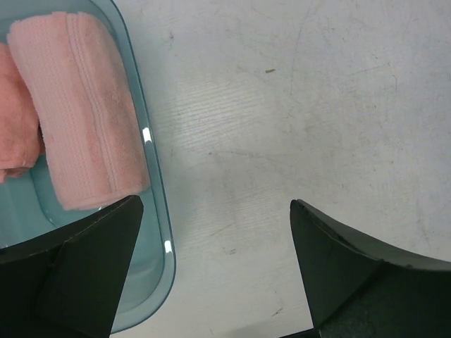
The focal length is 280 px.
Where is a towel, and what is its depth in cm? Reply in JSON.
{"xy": [66, 55], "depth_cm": 25.1}
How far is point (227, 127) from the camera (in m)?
0.341
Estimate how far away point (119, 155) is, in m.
0.267
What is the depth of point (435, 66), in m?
0.338
